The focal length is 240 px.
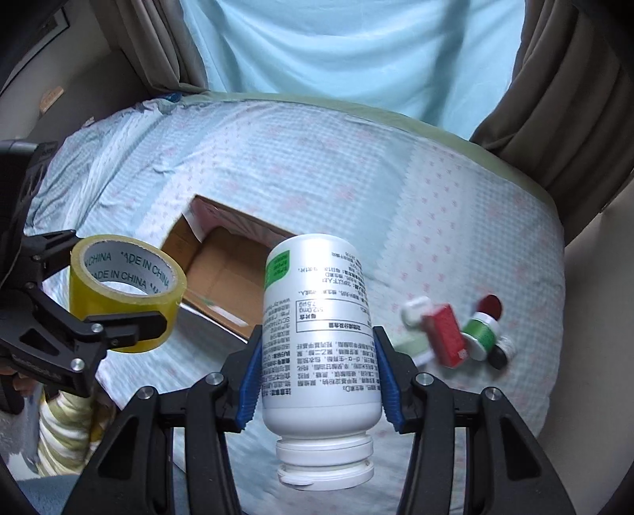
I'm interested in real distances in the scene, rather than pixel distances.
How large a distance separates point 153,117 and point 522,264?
4.362ft

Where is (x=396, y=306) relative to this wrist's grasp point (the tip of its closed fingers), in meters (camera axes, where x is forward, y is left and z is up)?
(0.282, -0.139, -0.027)

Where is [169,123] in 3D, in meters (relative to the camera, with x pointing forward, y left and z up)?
(0.692, 0.584, 0.581)

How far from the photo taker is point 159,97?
719 mm

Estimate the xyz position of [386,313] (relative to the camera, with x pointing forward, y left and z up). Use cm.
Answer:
(40.9, -12.1, -7.6)

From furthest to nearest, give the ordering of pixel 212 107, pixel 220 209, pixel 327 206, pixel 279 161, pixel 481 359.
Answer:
pixel 212 107 → pixel 279 161 → pixel 327 206 → pixel 220 209 → pixel 481 359

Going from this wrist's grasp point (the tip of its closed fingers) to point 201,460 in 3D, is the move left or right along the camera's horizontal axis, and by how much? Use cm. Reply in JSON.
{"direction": "left", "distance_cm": 3.0}

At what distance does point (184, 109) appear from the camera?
0.706 metres

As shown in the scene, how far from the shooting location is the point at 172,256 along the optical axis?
1.348 feet

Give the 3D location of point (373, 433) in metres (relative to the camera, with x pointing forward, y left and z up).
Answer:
(0.335, -0.095, -0.275)

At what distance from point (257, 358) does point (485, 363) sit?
1.466ft

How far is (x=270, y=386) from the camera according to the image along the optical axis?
0.282ft

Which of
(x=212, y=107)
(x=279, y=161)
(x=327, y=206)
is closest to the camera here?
(x=327, y=206)

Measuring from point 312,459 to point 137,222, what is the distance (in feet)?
2.335

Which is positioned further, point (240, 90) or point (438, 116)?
point (240, 90)

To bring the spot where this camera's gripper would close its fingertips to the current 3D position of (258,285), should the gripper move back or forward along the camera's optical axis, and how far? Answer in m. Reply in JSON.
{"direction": "forward", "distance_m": 0.311}

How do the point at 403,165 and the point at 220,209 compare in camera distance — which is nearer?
the point at 220,209

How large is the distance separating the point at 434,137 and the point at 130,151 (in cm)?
107.7

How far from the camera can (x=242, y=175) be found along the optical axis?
0.540 metres

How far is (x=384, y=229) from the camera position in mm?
459

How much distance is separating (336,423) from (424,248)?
430mm

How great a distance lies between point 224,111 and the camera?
65.6 centimetres

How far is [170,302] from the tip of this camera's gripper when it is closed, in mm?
99

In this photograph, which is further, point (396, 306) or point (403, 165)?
point (403, 165)

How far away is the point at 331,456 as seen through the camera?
0.066 meters

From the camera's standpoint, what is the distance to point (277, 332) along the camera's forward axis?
3.76 inches

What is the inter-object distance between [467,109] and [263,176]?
0.753 meters
